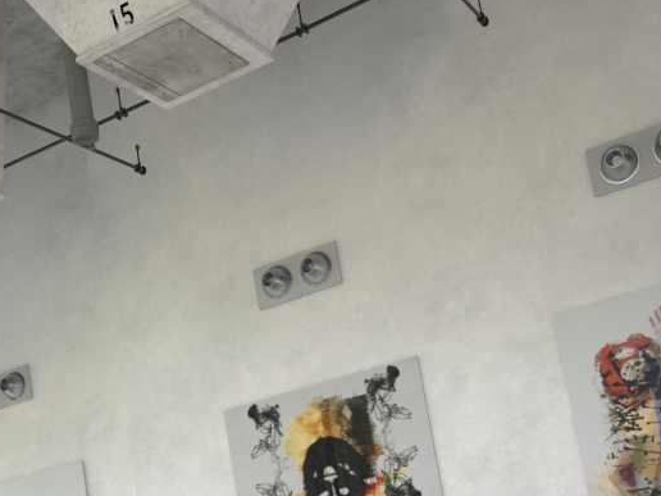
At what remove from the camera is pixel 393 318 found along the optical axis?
1152cm

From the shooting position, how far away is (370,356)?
37.9 feet

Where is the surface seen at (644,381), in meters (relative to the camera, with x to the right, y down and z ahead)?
(2.81, 1.19, 10.19)

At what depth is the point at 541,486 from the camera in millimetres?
10431

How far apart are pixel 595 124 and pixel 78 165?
6.68 metres

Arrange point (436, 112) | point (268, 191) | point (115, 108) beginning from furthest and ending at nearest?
point (115, 108) > point (268, 191) > point (436, 112)

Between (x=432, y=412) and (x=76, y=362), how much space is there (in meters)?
5.11

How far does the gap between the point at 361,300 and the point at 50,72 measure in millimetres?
5354

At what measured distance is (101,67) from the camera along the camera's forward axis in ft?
30.1

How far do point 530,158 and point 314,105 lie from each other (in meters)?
2.53

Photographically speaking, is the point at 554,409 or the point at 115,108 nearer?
the point at 554,409

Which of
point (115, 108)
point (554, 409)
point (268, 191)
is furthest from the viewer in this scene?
point (115, 108)

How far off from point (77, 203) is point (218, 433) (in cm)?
393

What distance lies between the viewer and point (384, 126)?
12.0 meters

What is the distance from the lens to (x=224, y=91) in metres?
13.1

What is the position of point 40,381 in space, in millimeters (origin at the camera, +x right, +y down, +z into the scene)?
(-3714, 1668, 14226)

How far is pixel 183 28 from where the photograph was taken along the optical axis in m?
8.90

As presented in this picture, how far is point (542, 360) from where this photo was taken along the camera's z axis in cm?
1070

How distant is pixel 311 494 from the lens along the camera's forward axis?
454 inches

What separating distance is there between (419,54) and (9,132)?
240 inches

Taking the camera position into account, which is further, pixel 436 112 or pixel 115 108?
pixel 115 108

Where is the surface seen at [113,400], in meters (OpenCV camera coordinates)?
(-2.65, 1.83, 13.60)
